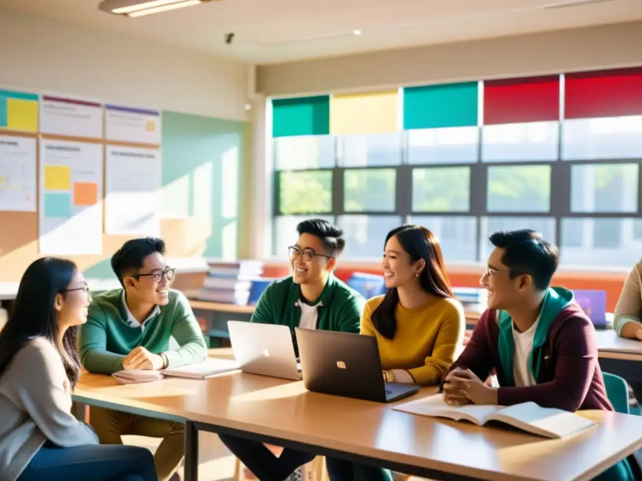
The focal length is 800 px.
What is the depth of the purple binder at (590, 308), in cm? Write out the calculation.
Opposite edges: (595, 289), (595, 328)
Physical size ~ 22.5 cm
Size in the image = 328 - 289 = 39 px
Distance = focal length * physical size / size in the image = 800 * 22.5 / 39 = 461.5 cm
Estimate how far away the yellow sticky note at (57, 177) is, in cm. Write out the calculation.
Opposite edges: (43, 177), (70, 177)
Physical size ~ 18.6 cm
Size in the image = 70 - 43 = 27 px
Distance = focal length * physical size / size in the image = 800 * 18.6 / 27 = 551.1 cm
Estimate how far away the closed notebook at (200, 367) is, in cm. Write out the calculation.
Opposite edges: (163, 375), (228, 359)
Physical size ~ 25.0 cm
Size in the image = sqrt((228 - 163)**2 + (375 - 359)**2) = 67 px
Distance = focal length * physical size / size in the image = 800 * 25.0 / 67 = 298.5 cm
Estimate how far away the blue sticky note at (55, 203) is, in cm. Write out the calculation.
Opposite edges: (43, 205), (70, 205)
Physical size ~ 18.9 cm
Size in the image = 70 - 43 = 27 px
Distance = focal length * physical size / size in the image = 800 * 18.9 / 27 = 560.0 cm
